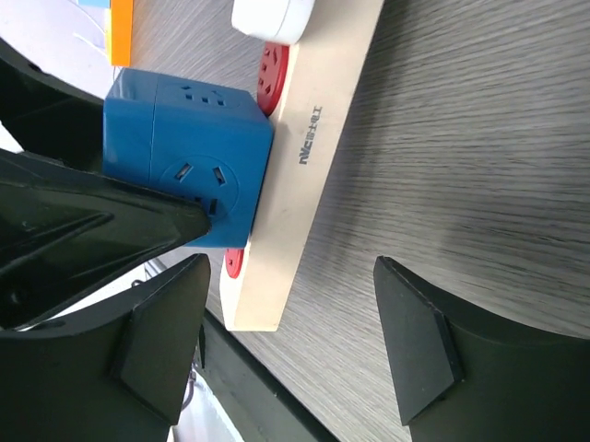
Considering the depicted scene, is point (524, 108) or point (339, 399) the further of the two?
point (339, 399)

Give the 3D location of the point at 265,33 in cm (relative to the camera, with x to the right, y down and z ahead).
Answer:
(-1.0, -6.0, 11.6)

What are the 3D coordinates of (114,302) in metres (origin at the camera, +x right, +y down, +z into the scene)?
(-0.046, 0.021, 0.091)

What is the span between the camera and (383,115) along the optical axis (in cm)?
16.8

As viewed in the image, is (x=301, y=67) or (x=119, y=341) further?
(x=301, y=67)

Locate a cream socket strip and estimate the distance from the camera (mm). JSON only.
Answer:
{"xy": [309, 138], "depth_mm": 146}

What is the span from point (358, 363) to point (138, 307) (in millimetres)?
160

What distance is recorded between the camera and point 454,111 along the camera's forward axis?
13.8 cm

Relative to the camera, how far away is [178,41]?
0.397 meters

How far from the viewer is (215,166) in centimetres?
13.8

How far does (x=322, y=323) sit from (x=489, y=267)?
0.418 feet

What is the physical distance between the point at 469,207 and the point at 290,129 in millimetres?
76

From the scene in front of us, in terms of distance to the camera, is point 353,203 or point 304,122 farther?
point 353,203

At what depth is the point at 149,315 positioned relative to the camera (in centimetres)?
9.0

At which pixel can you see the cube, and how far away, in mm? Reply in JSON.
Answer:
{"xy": [184, 170], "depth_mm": 135}

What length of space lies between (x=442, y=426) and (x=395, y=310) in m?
0.042

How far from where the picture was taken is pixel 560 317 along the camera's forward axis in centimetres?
11.7

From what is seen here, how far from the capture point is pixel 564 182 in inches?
4.36

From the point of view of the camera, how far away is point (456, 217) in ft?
0.473
